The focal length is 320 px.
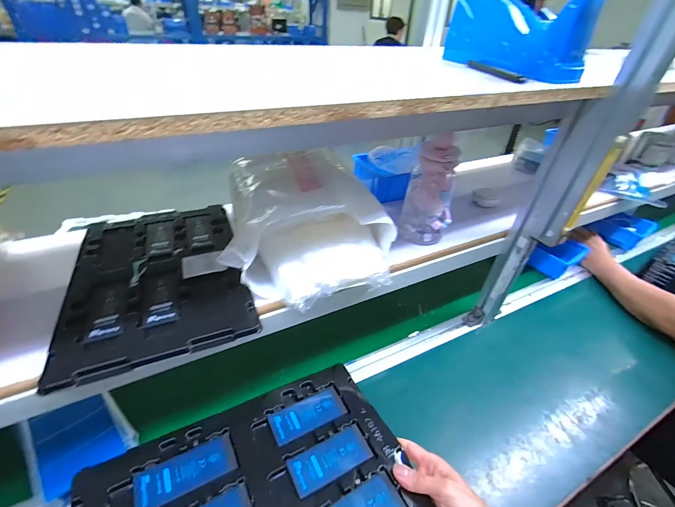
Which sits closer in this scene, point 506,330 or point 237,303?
point 237,303

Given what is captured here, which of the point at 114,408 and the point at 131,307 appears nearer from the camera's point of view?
the point at 131,307

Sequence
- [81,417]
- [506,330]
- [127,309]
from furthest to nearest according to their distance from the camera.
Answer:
[506,330] → [81,417] → [127,309]

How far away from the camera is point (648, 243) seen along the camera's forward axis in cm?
103.3

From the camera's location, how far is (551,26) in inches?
16.07

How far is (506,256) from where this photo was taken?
2.077 feet

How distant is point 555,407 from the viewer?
596 millimetres

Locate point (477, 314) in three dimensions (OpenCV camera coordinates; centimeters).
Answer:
(31.6, 13.9, 72.5)

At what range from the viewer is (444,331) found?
72.1 cm

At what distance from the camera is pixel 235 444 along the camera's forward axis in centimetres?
38.5

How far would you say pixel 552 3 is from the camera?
420 mm

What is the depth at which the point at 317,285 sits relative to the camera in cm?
43.9

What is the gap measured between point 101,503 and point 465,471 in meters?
0.490

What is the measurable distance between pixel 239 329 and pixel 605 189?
87.0 centimetres

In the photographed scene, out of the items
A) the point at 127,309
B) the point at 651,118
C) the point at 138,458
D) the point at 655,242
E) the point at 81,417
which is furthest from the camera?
the point at 651,118

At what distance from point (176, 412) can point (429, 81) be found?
27.10 inches

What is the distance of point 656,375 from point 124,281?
3.380 feet

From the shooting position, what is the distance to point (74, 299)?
16.59 inches

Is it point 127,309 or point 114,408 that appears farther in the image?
point 114,408

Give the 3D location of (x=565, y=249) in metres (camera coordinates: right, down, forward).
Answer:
(0.674, -0.011, 0.948)

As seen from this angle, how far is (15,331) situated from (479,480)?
0.672 metres

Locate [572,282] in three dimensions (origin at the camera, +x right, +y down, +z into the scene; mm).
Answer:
(624, 76, 853)

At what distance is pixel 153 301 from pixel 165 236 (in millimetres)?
158
